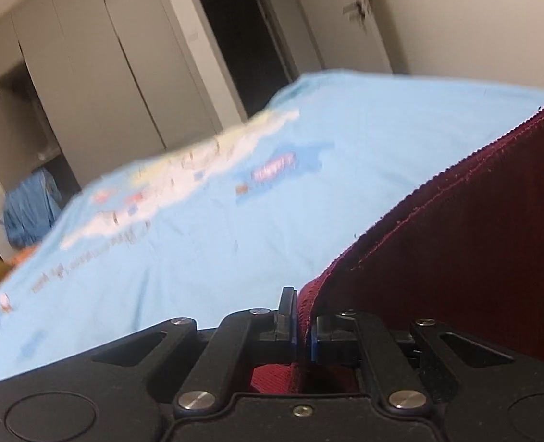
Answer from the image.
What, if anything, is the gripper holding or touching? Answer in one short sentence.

It is holding a dark red cloth.

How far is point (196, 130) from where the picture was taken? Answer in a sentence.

Point (196, 130) is at a depth of 9.5 feet.

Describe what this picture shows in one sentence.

A black gripper is up close to a dark red cloth, with a bed covered in a light blue printed sheet behind it and tall grey panels in the background.

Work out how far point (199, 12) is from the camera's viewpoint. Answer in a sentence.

The depth of point (199, 12) is 8.4 feet.

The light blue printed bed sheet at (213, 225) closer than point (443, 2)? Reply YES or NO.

YES.

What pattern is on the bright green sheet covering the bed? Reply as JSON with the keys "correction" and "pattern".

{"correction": "The sheet is light blue, not bright green.", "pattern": "a print with pale and coloured patches"}

